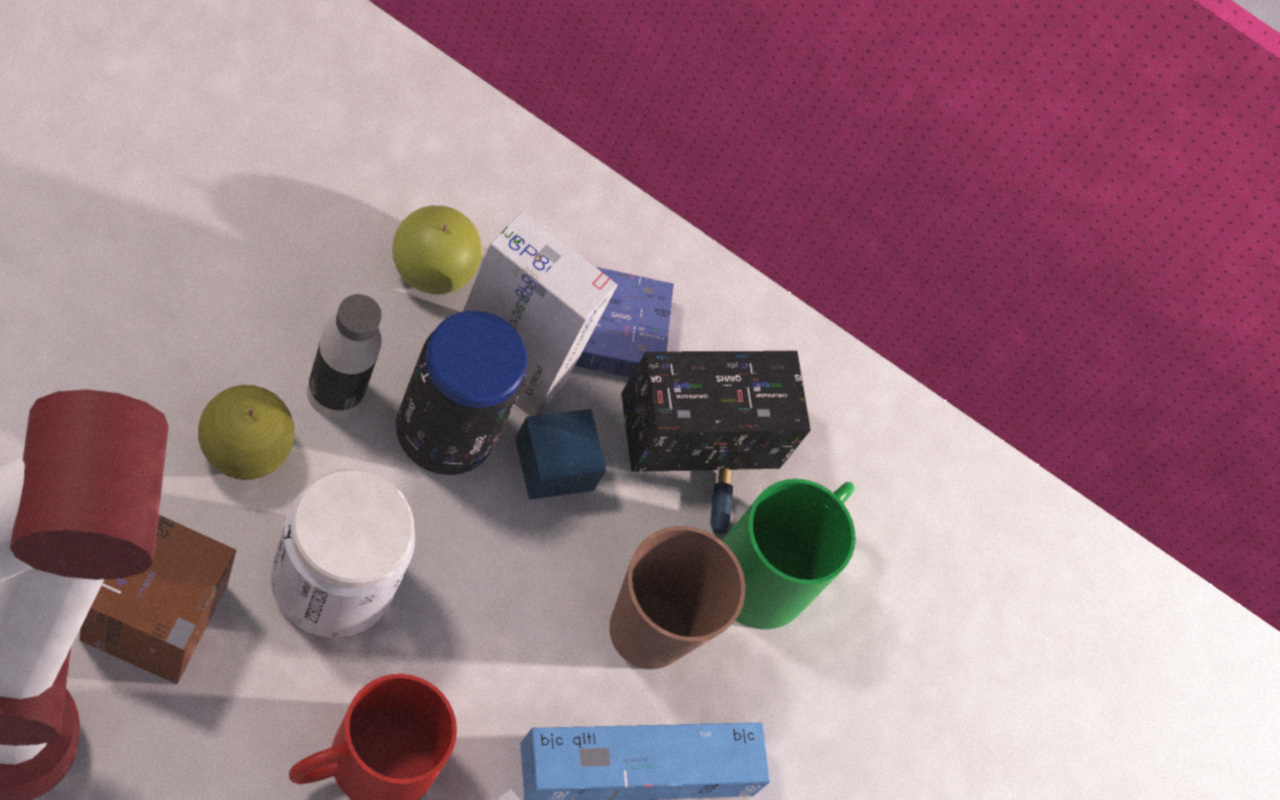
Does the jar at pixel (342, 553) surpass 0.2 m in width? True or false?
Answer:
False.
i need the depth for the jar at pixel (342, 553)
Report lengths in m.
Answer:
It's 1.46 m away.
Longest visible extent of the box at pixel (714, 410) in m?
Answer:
It measures roughly 0.14 m.
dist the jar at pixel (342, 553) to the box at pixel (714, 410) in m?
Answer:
The distance is about 0.31 m.
